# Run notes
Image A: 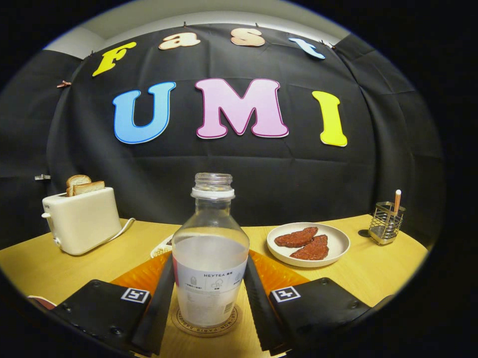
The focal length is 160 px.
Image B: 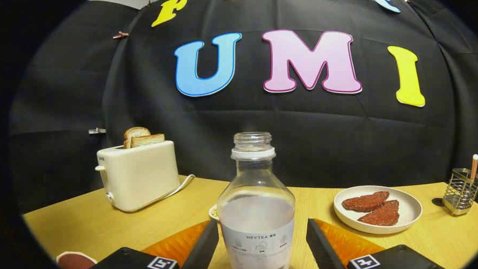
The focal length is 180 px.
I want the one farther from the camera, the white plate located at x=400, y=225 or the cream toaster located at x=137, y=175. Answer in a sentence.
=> Of the white plate located at x=400, y=225 and the cream toaster located at x=137, y=175, the more distant from the viewpoint is the cream toaster.
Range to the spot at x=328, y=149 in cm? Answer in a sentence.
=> From where the picture was taken, the spot at x=328, y=149 is about 52.3cm away.
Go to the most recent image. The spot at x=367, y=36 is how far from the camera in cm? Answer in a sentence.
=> The photo places the spot at x=367, y=36 at a depth of 43.9cm.
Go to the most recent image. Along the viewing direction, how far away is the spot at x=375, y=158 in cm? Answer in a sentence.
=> The distance between the camera and the spot at x=375, y=158 comes out to 46.0cm.
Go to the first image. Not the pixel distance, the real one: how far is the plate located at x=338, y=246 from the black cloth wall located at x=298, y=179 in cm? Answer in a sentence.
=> The estimated distance from the black cloth wall located at x=298, y=179 to the plate located at x=338, y=246 is 35.6cm.
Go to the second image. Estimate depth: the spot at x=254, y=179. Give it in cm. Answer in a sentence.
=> The spot at x=254, y=179 appears at a camera distance of 11.3cm.
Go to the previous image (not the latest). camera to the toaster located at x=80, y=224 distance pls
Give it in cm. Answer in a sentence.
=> The toaster located at x=80, y=224 is at a depth of 22.8cm.
